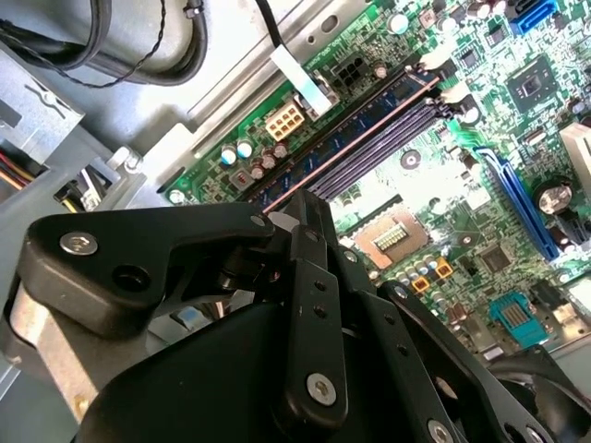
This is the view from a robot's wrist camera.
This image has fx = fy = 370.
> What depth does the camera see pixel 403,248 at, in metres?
0.241m
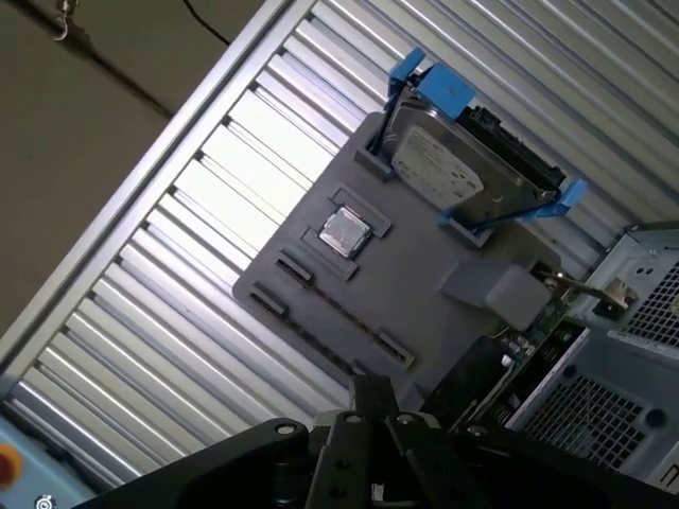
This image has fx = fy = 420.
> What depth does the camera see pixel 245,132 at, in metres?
0.371m
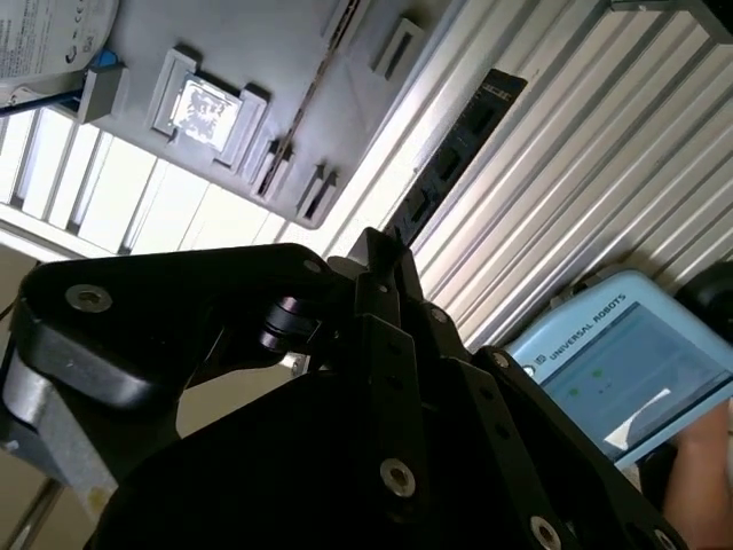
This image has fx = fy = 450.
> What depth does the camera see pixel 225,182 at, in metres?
0.323m
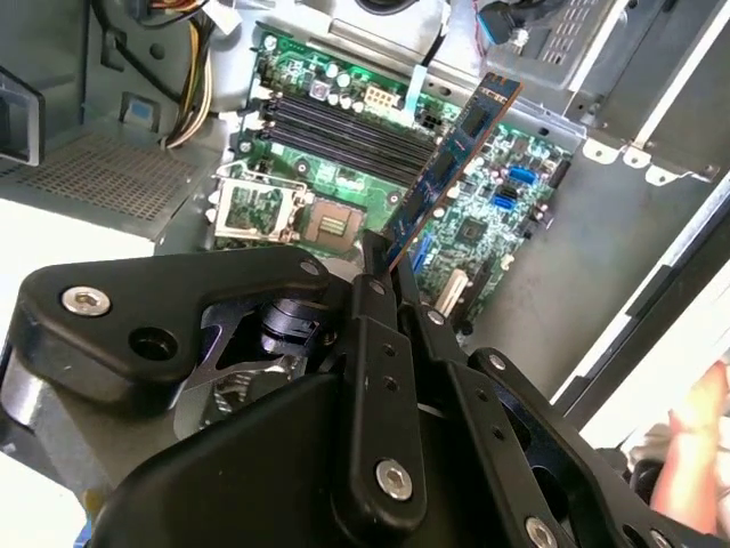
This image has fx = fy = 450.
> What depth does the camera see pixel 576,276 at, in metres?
0.313m
